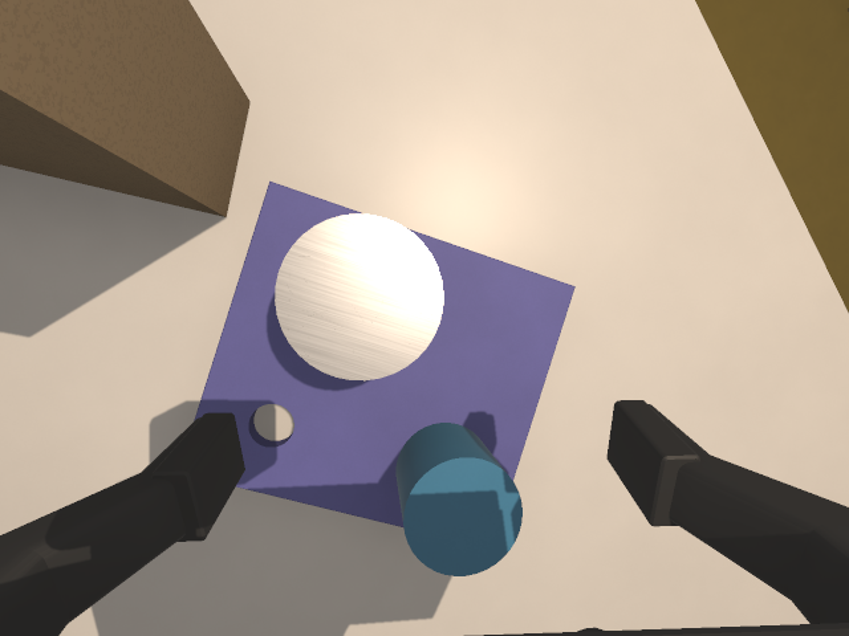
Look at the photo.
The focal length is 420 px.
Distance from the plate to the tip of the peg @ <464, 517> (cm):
4.2
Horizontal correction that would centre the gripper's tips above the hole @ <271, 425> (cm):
5.9
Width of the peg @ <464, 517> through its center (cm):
4.3
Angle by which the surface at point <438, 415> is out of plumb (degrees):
89
